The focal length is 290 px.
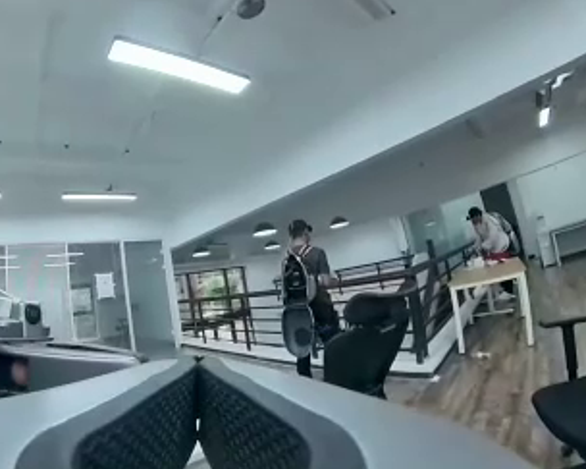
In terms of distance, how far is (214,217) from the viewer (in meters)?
4.522

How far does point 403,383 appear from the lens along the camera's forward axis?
261.1 centimetres

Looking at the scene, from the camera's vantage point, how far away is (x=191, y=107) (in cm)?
343.2

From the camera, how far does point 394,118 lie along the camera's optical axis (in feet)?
8.944

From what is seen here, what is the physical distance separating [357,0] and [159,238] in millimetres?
4703

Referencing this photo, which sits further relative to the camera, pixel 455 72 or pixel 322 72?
pixel 322 72

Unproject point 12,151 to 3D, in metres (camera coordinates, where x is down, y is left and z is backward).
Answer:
(-1.192, 3.954, -2.805)

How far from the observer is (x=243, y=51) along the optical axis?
9.085 feet

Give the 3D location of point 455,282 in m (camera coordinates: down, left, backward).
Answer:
(0.515, -1.755, -3.136)

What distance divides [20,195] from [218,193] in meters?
3.331

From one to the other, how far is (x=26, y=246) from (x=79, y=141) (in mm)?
1944

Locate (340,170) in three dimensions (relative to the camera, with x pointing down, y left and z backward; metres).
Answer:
(-0.663, -0.512, -3.136)

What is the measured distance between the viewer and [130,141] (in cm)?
371.9

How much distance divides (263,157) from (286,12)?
1829 millimetres

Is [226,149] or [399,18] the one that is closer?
[399,18]

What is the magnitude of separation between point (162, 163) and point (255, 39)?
2.948m

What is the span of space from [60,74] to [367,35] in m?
3.262

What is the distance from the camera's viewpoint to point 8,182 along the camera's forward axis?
3113mm

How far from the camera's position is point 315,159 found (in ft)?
10.930

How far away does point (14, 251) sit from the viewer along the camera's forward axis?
123.78 inches

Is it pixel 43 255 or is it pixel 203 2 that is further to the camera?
pixel 43 255

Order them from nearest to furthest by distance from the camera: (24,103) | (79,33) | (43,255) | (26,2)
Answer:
(26,2) → (79,33) → (24,103) → (43,255)

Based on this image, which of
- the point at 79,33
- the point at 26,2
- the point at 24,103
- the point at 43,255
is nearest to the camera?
the point at 26,2
